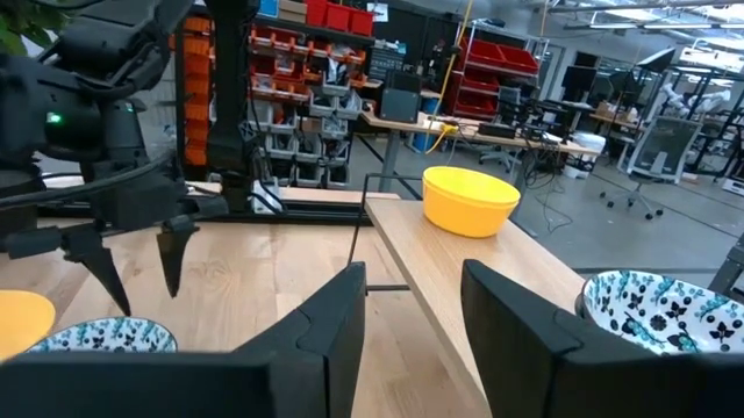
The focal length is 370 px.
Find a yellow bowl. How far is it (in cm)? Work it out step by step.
Pixel: (471, 201)
Endpoints: (424, 192), (509, 213)
Apparent span = sqrt((509 - 424)^2 + (213 - 192)^2) = 88 px
Physical span ≈ 10.1 cm
Depth = focal length * physical span / apparent span = 370 * 10.1 / 88 = 42.5 cm
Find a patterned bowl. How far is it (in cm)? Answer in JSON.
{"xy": [124, 334], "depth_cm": 35.4}
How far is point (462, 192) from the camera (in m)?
0.475
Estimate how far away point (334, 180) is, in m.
2.555
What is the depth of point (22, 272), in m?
0.461
